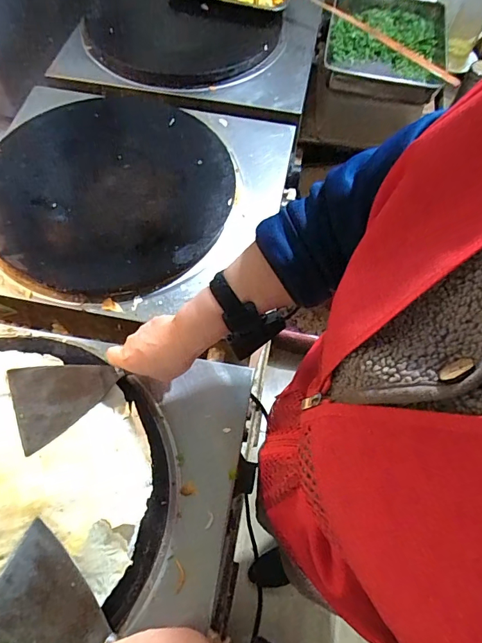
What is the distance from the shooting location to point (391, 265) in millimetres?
270

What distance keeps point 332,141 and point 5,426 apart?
2.736 feet

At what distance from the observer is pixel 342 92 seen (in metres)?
0.873

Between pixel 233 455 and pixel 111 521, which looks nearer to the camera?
pixel 111 521

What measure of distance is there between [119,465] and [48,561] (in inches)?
4.41

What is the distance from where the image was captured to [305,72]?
2.793 feet

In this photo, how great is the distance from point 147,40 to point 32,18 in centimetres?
23.2

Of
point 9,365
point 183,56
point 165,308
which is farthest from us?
point 183,56

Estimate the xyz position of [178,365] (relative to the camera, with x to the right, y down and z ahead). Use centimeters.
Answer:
(-7.1, 5.1, 47.7)

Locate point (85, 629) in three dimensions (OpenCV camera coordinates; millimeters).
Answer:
(-147, 291, 379)

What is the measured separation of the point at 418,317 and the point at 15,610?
447mm

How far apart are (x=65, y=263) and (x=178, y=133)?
30.5 cm

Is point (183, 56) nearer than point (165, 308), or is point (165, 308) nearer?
point (165, 308)

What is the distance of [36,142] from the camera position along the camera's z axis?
0.697m

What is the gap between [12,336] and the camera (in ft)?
1.868

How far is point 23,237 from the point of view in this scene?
2.010 feet

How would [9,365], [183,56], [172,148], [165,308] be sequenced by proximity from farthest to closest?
[183,56]
[172,148]
[165,308]
[9,365]

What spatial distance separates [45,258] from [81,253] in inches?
1.94

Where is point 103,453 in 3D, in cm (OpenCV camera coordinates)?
(-15.6, 15.0, 46.7)

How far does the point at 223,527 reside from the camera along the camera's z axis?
47.2 cm

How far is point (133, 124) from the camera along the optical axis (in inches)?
29.30

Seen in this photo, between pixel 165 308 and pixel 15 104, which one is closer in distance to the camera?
pixel 165 308

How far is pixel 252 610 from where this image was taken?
934 mm
